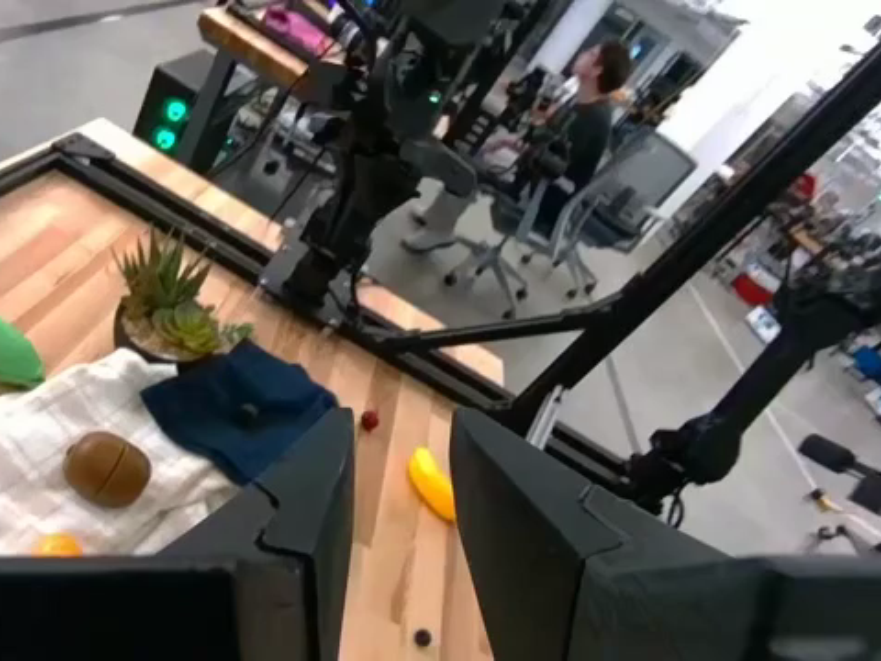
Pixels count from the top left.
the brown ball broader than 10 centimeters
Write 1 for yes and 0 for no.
0
